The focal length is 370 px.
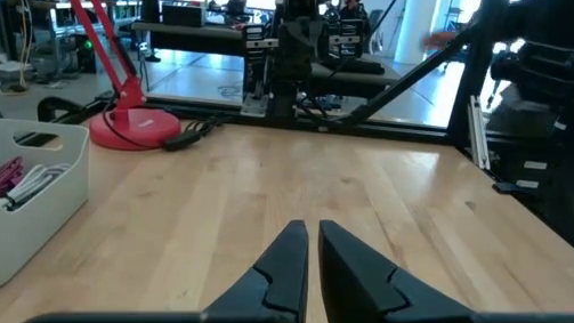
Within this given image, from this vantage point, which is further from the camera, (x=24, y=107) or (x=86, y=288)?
(x=24, y=107)

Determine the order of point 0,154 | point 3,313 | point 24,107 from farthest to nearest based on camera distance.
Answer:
point 24,107 > point 0,154 > point 3,313

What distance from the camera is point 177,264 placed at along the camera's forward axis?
341 mm

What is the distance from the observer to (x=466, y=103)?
741 mm

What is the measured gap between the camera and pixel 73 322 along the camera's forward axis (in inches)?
1.36

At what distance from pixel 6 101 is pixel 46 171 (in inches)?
141.73

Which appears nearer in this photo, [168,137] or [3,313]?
[3,313]

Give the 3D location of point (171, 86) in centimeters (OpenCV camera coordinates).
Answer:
(-97.8, -63.8, 311.2)

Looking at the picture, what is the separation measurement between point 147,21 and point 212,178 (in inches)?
29.39

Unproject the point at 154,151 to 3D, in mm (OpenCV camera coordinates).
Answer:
(-209, -16, 575)

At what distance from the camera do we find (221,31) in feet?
3.356

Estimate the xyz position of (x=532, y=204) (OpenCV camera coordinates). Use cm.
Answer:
(36.7, 6.5, 55.9)

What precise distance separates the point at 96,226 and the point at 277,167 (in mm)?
274

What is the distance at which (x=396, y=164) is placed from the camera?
637 mm

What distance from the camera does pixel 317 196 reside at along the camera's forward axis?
498 mm

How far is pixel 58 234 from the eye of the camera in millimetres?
360

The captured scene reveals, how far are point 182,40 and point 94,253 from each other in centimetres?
82.3

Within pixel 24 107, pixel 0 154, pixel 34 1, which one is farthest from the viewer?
pixel 34 1

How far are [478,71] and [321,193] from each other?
437 millimetres

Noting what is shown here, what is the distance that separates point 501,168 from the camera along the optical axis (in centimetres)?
79.3

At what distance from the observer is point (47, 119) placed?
0.656 metres

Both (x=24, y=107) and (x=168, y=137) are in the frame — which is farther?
(x=24, y=107)

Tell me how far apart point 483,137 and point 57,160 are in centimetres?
69.3
